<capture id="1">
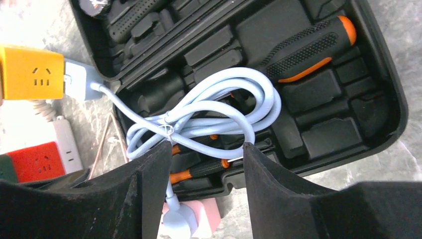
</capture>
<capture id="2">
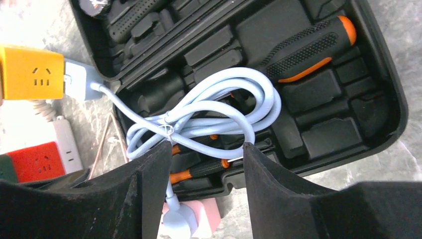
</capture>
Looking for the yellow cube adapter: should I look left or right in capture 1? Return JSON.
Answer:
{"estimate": "left"}
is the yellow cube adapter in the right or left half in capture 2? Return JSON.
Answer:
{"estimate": "left"}
